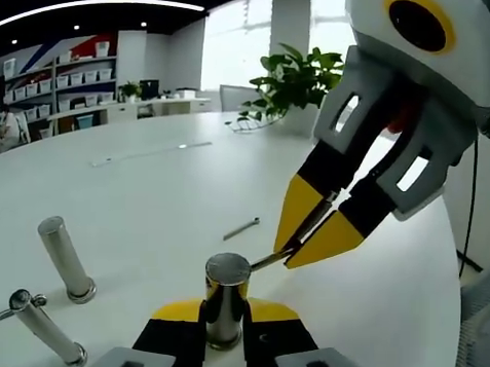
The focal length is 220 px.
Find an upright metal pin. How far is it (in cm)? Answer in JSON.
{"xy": [226, 280], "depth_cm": 8.7}
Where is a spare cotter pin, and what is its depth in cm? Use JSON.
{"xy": [241, 228], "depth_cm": 22.3}
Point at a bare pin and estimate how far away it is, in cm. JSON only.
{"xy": [67, 259], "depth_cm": 11.3}
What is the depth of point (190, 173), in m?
0.352
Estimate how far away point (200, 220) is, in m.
0.234
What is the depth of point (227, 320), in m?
0.101
